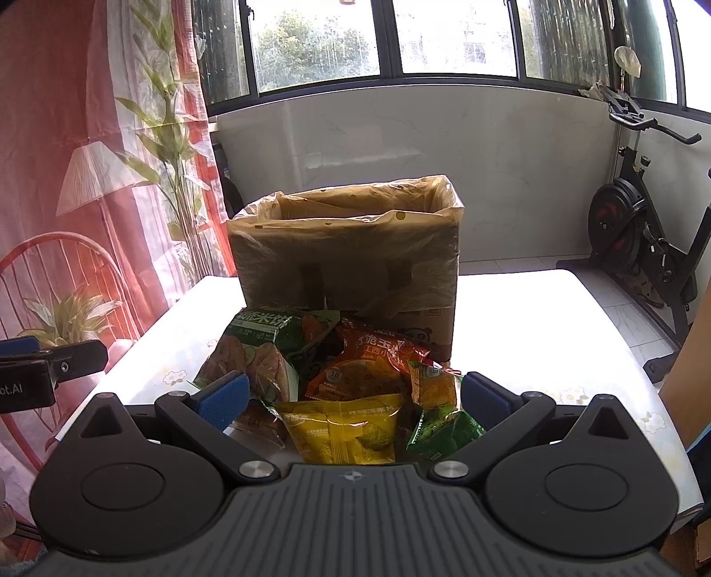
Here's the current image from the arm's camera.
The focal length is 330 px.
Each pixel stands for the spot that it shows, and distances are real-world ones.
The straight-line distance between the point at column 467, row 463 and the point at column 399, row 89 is 1.71 metres.
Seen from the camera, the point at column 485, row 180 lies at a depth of 1.61 metres.
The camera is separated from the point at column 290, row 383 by 0.35 metres.
